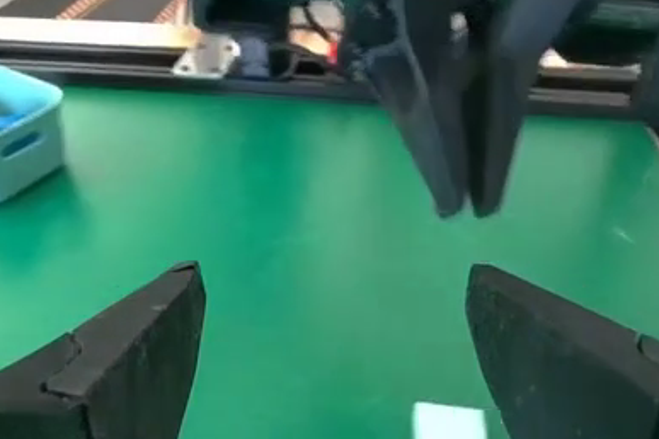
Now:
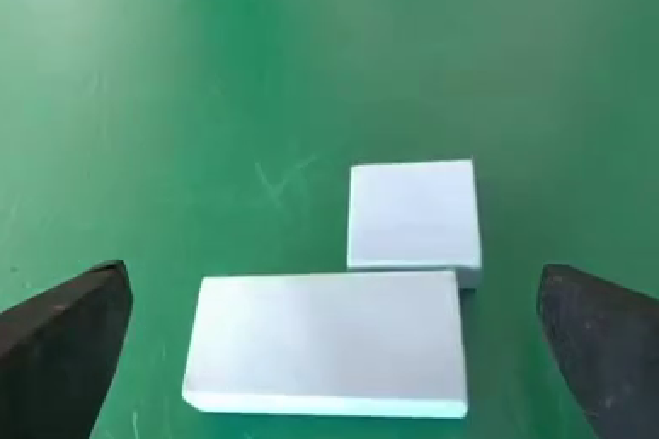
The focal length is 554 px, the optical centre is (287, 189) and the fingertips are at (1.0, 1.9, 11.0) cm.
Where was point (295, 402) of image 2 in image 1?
out of view
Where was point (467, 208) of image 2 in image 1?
[481, 436]
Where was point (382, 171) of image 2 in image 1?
[433, 408]
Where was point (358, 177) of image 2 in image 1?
[419, 409]
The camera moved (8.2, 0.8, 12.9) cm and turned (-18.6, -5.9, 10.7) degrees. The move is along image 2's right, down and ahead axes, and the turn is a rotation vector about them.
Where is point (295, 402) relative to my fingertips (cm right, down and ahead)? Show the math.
Same point in image 1: out of view, so can't triangulate
Estimated depth ≈ 11.0 cm
Right of the camera = (x − centre x) × depth / focal length = (295 − 287) × 11.0 / 554 = 0.2 cm
Down from the camera = (y − centre y) × depth / focal length = (402 − 189) × 11.0 / 554 = 4.2 cm
Offset = (right, down, depth) − fingertips = (0.2, 4.2, 11.0) − (1.0, 1.9, 11.0) = (-0.8, 2.3, 0.0) cm
Is that point where the fingertips would close? no
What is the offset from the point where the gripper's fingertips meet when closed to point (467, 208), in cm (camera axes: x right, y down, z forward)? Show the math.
Same point in image 1: (481, 436)
Lens distortion: small
With the camera's turn undone = (481, 436) rotated by (18.6, 5.9, -10.7) degrees = (556, 206)
Disparity in x = 556 − 467 = 89 px
Pixels from centre = 556 − 287 = 269 px
Depth = (focal length × move right − pixels from centre × move ahead) / disparity = (554 × 8.2 − 269 × 12.9) / 89 = (4542.8 − 3470.1) / 89 = 1072.7 / 89 = 12.1 cm
Right of the camera = (x − centre x) × depth / focal length = (467 − 287) × 12.1 / 554 = 3.9 cm
Down from the camera = (y − centre y) × depth / focal length = (208 − 189) × 12.1 / 554 = 0.4 cm
Offset = (right, down, depth) − fingertips = (3.9, 0.4, 12.1) − (1.0, 1.9, 11.0) = (2.9, -1.5, 1.1) cm
Is that point where the fingertips would close? no
